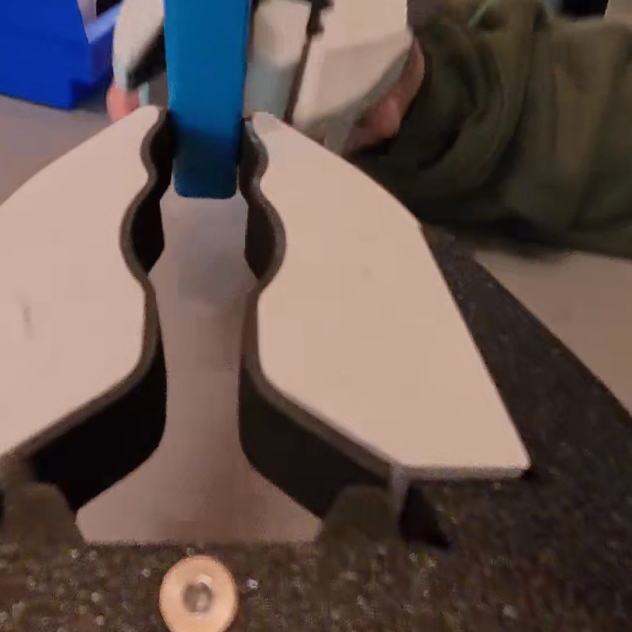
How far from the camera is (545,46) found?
1.034ft

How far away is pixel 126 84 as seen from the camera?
135 mm

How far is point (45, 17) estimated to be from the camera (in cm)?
29.6

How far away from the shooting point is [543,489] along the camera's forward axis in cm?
7.1

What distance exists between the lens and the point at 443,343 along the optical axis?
3.22 inches

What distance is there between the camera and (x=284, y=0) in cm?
20.5

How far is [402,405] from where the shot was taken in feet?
0.246

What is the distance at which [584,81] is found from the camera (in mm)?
317

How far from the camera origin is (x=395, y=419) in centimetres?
7.3
